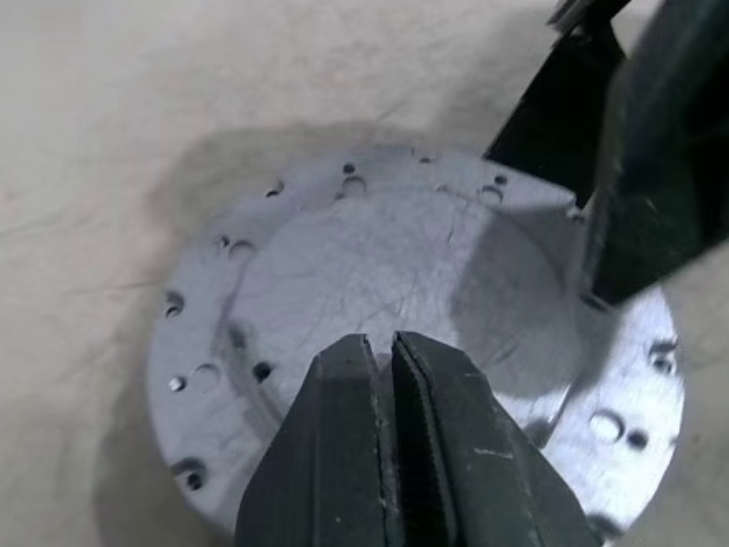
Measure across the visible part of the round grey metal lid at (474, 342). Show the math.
Real size ≈ 9.0 cm
Edge pixels: (155, 334), (675, 348)
Apparent size = √((675 − 155)² + (348 − 334)²) = 520 px
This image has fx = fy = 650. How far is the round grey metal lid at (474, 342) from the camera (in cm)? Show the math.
Depth = focal length × real size ÷ apparent size = 650 × 9.0 ÷ 520 = 11.2 cm
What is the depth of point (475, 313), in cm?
11.5
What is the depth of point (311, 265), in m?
0.120
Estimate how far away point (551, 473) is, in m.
0.067
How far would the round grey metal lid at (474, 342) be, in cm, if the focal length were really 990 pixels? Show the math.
Depth = focal length × real size ÷ apparent size = 990 × 9.0 ÷ 520 = 17.1 cm
